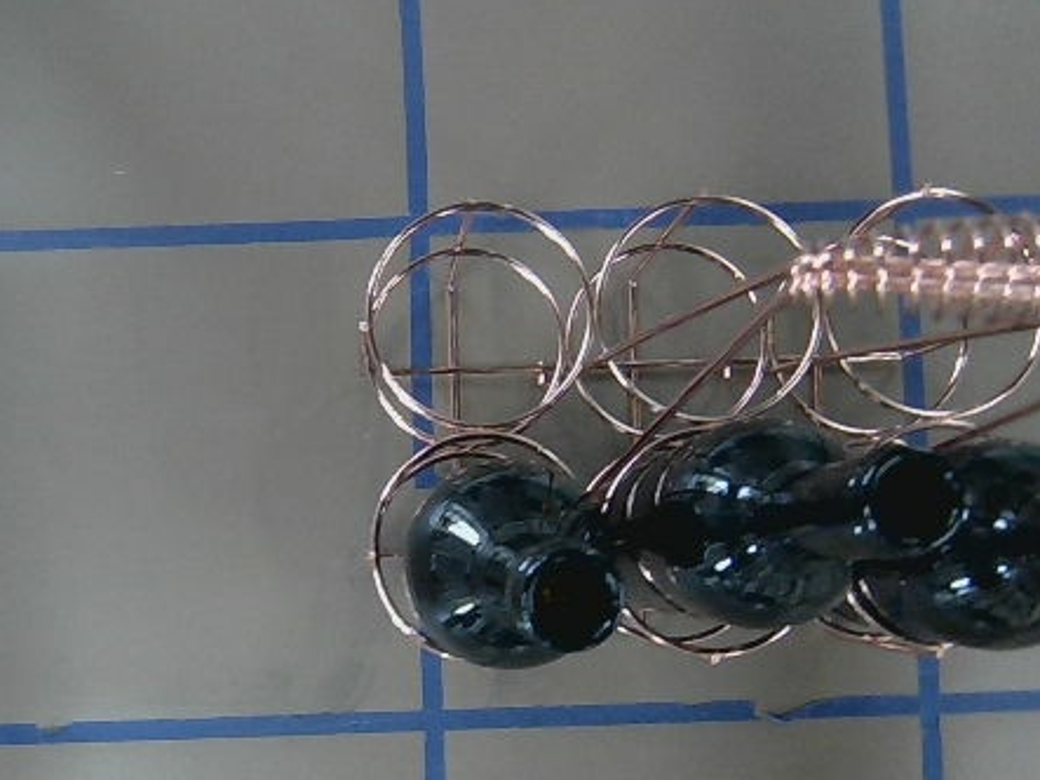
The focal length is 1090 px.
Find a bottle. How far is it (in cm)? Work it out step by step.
Location: (1020, 576)
Edges: (980, 442), (980, 647)
Span in the image = 647 - 442 = 205 px
Actual span ≈ 6.9 cm
Depth = focal length * actual span / span in the image = 1090 * 6.9 / 205 = 36.7 cm
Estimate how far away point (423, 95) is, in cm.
52.7
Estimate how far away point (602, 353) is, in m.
0.523
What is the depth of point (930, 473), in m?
0.269
